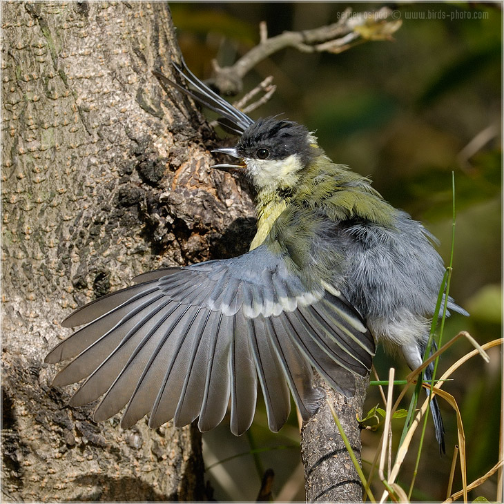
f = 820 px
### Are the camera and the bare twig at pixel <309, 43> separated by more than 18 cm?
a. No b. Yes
b.

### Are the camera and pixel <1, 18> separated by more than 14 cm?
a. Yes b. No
a.

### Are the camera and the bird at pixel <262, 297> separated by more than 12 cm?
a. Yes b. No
a.

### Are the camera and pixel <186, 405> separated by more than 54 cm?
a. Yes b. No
b.

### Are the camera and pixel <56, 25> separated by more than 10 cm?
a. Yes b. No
a.

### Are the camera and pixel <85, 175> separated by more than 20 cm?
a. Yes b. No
a.

